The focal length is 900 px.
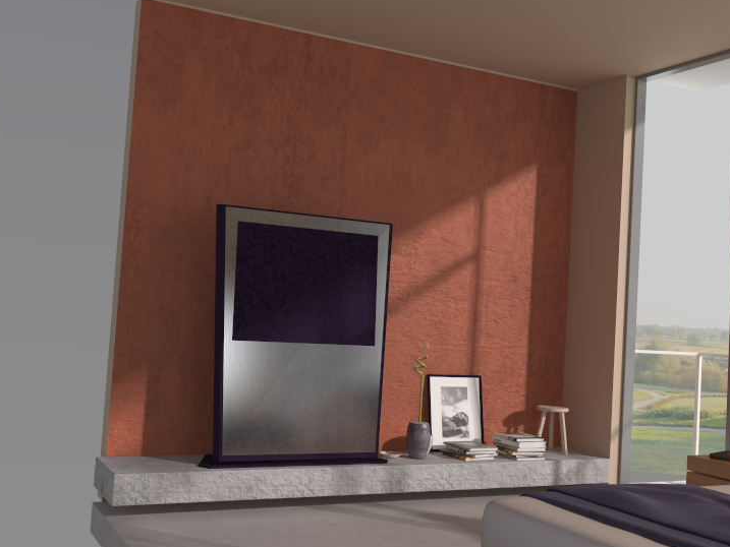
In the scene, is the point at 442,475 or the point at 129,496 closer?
the point at 129,496

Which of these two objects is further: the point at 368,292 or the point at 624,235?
the point at 624,235

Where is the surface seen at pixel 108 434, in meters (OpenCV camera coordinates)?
(-1.57, 0.99, 5.63)

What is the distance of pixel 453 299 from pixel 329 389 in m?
1.41

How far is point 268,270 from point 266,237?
0.21m

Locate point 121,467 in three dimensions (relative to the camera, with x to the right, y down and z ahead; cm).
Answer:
(-140, 112, 530)

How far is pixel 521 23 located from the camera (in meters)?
5.75

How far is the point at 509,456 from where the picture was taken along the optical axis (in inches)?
252

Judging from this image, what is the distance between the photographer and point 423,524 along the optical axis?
17.8ft

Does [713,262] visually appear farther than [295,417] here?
Yes

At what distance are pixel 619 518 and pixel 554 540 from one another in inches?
10.4

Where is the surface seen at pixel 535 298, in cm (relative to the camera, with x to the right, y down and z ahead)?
(134, 20, 704)

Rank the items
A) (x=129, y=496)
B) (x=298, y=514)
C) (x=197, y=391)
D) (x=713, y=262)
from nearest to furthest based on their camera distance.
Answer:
(x=129, y=496) < (x=298, y=514) < (x=197, y=391) < (x=713, y=262)

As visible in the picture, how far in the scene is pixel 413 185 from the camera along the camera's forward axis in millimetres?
6584

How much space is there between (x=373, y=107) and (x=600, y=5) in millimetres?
1805

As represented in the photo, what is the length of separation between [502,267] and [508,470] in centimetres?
157

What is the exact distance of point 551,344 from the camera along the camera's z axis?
7.10 metres

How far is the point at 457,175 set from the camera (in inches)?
266

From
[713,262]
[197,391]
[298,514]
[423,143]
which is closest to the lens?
[298,514]

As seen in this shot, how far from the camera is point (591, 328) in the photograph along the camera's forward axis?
6.90m

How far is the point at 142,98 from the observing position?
574cm

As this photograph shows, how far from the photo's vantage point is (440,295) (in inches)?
262

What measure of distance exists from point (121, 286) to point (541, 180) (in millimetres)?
3325
